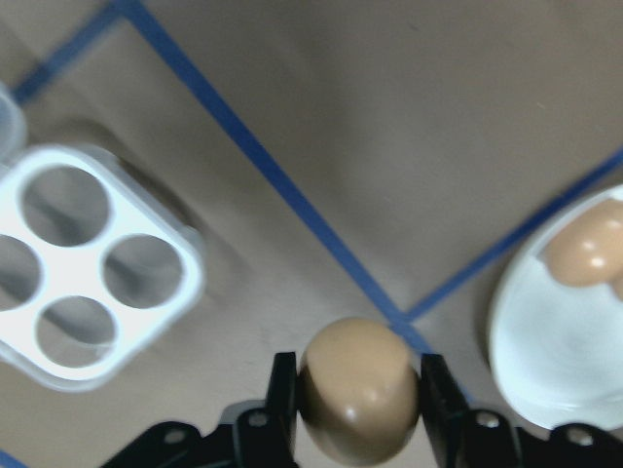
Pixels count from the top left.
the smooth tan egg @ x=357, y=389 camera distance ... 5 in
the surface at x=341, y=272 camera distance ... 11 in
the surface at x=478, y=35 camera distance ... 9 in
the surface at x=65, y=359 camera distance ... 10 in
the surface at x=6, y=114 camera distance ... 8 in
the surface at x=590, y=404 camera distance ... 13 in
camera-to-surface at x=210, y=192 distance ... 9 in
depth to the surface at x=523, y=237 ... 11 in
